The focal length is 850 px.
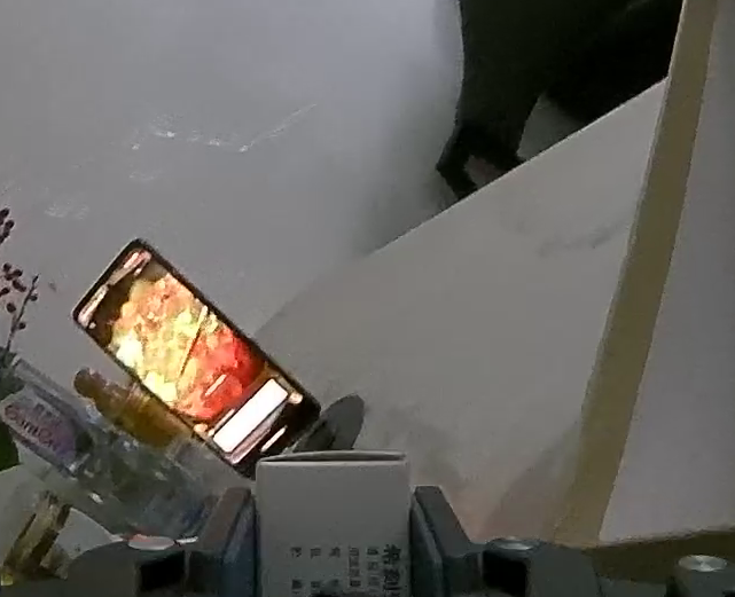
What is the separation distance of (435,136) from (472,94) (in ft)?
0.278

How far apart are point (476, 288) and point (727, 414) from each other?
1.150 ft

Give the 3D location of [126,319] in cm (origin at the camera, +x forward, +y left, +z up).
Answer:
(53.6, 15.4, -1.3)

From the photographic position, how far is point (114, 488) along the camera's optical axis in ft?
2.206

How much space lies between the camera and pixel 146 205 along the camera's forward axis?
3.127ft

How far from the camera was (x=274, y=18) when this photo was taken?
1.142 m

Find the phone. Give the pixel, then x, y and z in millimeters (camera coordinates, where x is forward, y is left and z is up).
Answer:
(198, 356), at (537, 107, -37)

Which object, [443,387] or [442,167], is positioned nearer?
[443,387]

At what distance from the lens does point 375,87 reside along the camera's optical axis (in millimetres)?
1203

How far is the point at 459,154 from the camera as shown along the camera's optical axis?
1191 mm

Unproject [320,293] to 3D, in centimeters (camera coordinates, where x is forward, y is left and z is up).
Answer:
(84.5, 4.6, 0.5)

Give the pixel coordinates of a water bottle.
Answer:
(51, 419)

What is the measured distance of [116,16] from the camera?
1.002m

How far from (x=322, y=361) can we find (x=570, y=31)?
74.1 cm

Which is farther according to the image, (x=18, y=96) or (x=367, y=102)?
(x=367, y=102)

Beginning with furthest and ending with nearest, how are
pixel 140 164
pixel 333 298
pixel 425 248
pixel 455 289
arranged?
pixel 140 164 → pixel 333 298 → pixel 425 248 → pixel 455 289

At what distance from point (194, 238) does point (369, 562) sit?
34.61 inches

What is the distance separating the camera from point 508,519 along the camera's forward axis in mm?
376

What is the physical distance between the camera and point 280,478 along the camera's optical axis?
128 mm

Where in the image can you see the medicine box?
(331, 509)
